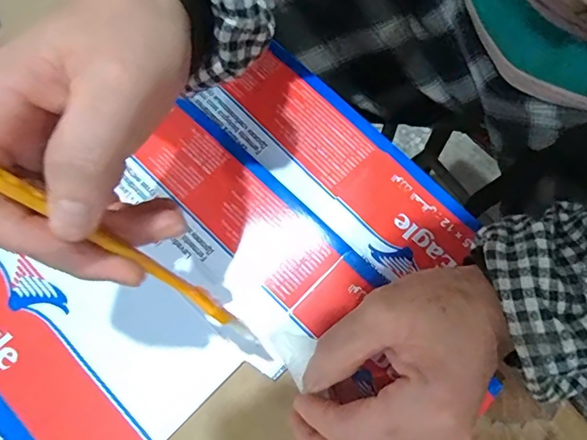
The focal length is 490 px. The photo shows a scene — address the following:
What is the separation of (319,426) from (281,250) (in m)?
0.105

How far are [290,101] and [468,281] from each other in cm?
16.8

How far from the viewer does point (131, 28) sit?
0.173 meters

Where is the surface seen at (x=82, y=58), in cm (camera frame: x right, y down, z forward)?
(-7.0, -5.4, 16.6)

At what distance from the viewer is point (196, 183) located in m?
0.304

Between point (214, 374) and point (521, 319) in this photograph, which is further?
point (214, 374)

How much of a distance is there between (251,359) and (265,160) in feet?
0.408

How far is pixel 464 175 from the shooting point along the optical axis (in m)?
1.197

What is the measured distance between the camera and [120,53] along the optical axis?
6.56 inches

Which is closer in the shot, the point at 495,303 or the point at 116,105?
the point at 116,105

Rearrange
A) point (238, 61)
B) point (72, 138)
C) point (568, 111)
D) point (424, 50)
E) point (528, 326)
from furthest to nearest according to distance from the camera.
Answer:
1. point (424, 50)
2. point (568, 111)
3. point (238, 61)
4. point (528, 326)
5. point (72, 138)

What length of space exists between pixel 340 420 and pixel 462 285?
8.5 cm

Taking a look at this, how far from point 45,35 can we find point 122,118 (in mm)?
40

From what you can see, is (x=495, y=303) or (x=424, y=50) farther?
(x=424, y=50)

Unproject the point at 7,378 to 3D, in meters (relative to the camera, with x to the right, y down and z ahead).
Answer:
(-0.155, 0.086, 0.272)

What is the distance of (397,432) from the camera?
0.202 meters

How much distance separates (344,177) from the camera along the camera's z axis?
1.010ft

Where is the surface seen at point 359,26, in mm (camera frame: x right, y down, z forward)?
(57, -169, 422)

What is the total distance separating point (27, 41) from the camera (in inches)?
6.64

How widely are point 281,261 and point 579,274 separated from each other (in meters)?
0.157

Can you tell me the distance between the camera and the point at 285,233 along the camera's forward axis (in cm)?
29.4

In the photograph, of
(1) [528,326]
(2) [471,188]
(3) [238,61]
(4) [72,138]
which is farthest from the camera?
(2) [471,188]

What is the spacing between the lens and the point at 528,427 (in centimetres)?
25.9
